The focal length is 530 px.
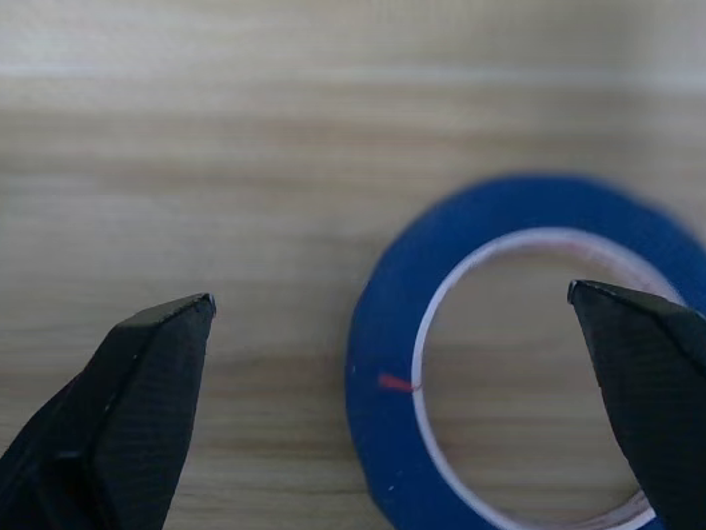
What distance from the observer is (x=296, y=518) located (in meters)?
0.13

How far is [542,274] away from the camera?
147 mm

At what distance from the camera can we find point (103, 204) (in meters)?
0.15

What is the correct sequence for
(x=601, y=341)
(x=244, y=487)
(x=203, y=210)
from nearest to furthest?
(x=601, y=341) < (x=244, y=487) < (x=203, y=210)

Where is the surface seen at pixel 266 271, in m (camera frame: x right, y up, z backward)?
(-0.024, -0.002, -0.145)

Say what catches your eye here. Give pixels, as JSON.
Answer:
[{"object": "tape", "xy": [551, 379]}]

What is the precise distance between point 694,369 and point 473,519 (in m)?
0.07

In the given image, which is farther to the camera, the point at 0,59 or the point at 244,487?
the point at 0,59

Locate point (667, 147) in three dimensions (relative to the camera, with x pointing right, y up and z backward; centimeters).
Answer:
(9.7, 3.6, -16.2)

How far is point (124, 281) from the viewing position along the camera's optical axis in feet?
0.47

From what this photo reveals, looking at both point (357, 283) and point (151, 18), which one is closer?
point (357, 283)

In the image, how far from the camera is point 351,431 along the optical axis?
129 millimetres

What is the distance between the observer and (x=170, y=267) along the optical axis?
145 millimetres

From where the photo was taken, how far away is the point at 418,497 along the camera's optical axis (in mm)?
124

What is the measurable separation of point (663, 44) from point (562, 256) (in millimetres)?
88

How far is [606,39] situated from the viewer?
0.569 feet

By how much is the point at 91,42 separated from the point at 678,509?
187 mm
